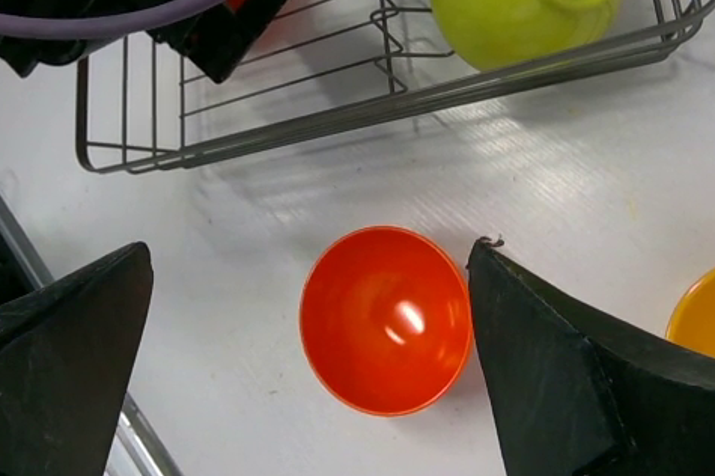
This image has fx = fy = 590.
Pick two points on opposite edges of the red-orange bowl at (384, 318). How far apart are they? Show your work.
Real size ~ 11.4 cm
Edges: (374, 226), (396, 416)
Size in the image = sqrt((396 - 374)**2 + (416 - 226)**2) = 191 px
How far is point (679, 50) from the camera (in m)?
0.350
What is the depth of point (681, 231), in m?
0.336
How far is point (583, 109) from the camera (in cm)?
37.2
